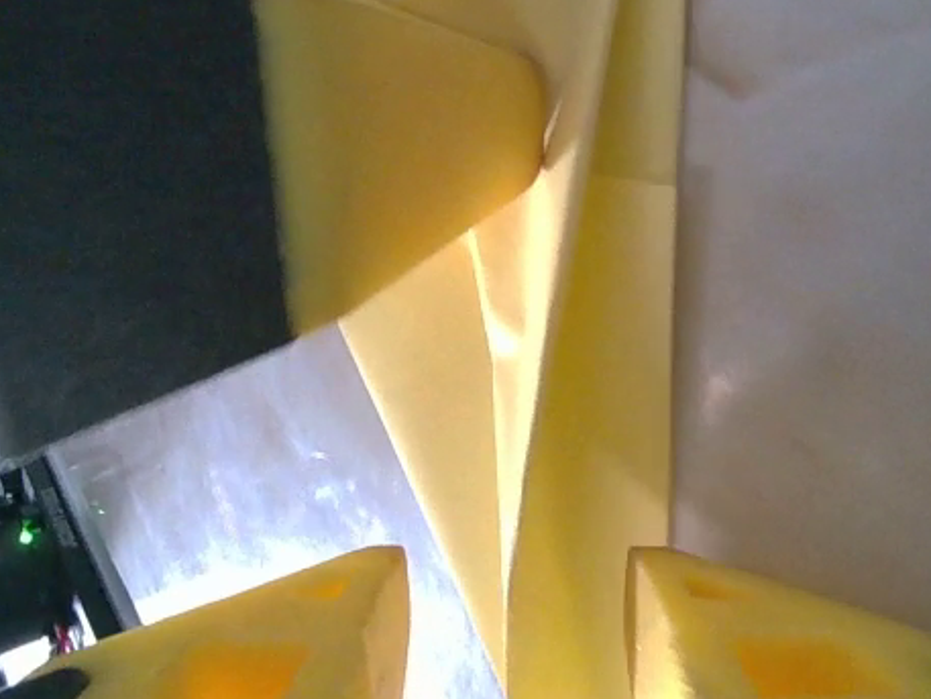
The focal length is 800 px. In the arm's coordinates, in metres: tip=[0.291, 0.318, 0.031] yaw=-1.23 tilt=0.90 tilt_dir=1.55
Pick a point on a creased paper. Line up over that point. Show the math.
Creased paper: at (585, 316)
Where the gripper would land: (631, 534)
Error right in the image ≈ -0.007 m
Error up in the image ≈ 0.028 m
Image right, in the arm's axes = (cos(yaw), sin(yaw)) = (cos(-1.23), sin(-1.23)) = (0.334, -0.942)
Image up, in the arm's axes = (-sin(yaw), cos(yaw)) = (0.942, 0.334)
Move = error right × image right + error up × image up = -0.007 × (0.334, -0.942) + 0.028 × (0.942, 0.334) = (0.024, 0.016) m
Goal = tip + move = (0.291, 0.318) + (0.024, 0.016) = (0.315, 0.334) m
Distance to move = √(0.024² + 0.016²) = 0.029 m
Lined up to begin with (within 0.02 m)? 0.029 ≥ 0.02, so no
